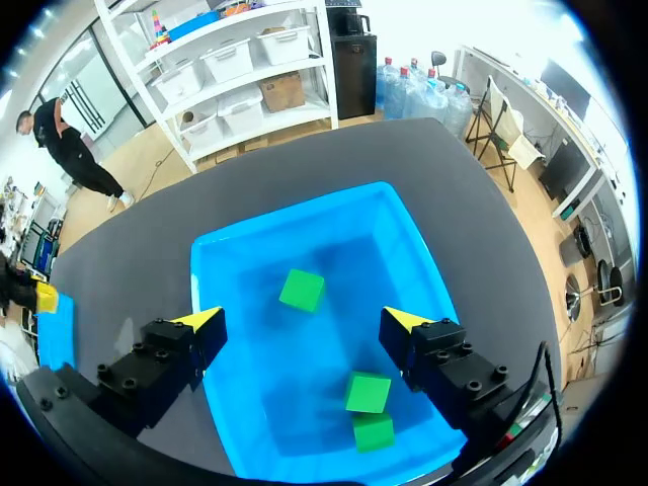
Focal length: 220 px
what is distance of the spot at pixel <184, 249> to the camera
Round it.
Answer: 25 centimetres or so.
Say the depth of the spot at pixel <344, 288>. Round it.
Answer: I'd say 19 centimetres.
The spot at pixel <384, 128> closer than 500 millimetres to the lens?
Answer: Yes.
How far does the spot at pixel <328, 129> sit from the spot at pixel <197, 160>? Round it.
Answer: 104 centimetres
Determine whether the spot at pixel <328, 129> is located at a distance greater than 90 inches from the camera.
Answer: No.
